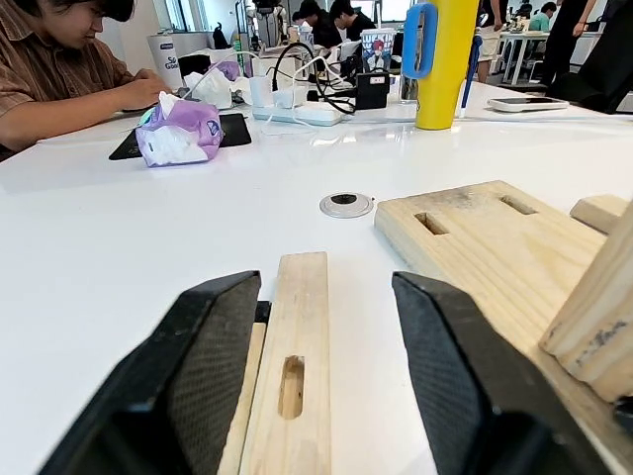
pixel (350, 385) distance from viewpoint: 16.3 cm
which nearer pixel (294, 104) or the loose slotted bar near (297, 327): The loose slotted bar near (297, 327)
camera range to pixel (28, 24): 66.4 cm
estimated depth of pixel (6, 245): 29.9 cm
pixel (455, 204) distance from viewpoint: 27.0 cm
